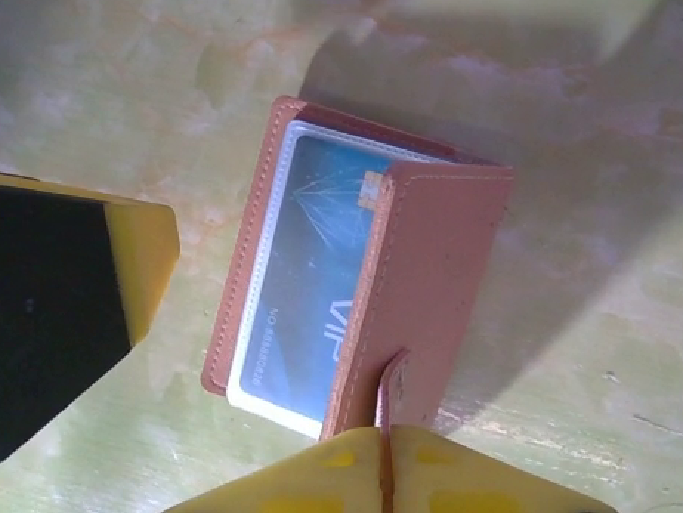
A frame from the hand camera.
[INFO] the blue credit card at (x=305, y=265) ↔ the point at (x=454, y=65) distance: 0.076 m
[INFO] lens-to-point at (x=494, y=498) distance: 0.070 m
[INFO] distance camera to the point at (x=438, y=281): 0.137 m
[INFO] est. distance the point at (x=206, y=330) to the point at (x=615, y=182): 0.144 m
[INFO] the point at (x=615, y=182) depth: 0.166 m
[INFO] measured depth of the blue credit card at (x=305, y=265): 0.176 m
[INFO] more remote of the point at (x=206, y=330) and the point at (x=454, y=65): The point at (x=206, y=330)
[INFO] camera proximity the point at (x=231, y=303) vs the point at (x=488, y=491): The point at (x=488, y=491)
